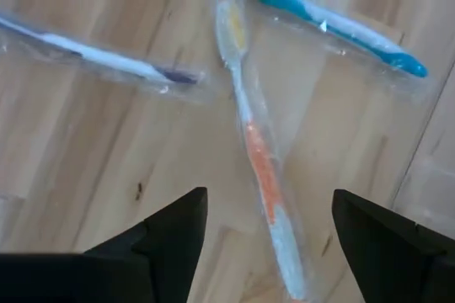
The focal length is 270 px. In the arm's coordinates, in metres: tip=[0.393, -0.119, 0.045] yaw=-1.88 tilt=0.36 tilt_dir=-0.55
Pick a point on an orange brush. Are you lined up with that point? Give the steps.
Orange brush: pixel (258, 164)
Going straight down, the gripper lands at: (255, 182)
Offset right in the picture ≈ 0.002 m
Offset up in the picture ≈ 0.010 m
Picture right, in the arm's axes = (cos(yaw), sin(yaw)) = (cos(-1.88), sin(-1.88)) = (-0.304, -0.953)
Picture up, in the arm's axes = (-sin(yaw), cos(yaw)) = (0.953, -0.304)
Move = offset right × picture right + offset up × picture up = 0.002 × (-0.304, -0.953) + 0.010 × (0.953, -0.304) = (0.009, -0.005) m
New position = tip + move = (0.393, -0.119) + (0.009, -0.005) = (0.402, -0.124) m
Length of the move = √(0.009² + (-0.005)²) = 0.010 m
Lined up (within 0.02 m)? 0.010 < 0.02, so yes
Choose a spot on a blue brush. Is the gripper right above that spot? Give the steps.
Blue brush: pixel (355, 34)
Going straight down, the gripper lands at: (255, 182)
Offset right in the picture ≈ 0.059 m
Offset up in the picture ≈ 0.088 m
Picture right, in the arm's axes = (cos(yaw), sin(yaw)) = (cos(-1.88), sin(-1.88)) = (-0.304, -0.953)
Picture up, in the arm's axes = (-sin(yaw), cos(yaw)) = (0.953, -0.304)
Move = offset right × picture right + offset up × picture up = 0.059 × (-0.304, -0.953) + 0.088 × (0.953, -0.304) = (0.066, -0.083) m
New position = tip + move = (0.393, -0.119) + (0.066, -0.083) = (0.459, -0.202) m
Length of the move = √(0.066² + (-0.083)²) = 0.106 m
Lined up (within 0.02 m)? 0.106 ≥ 0.02, so no
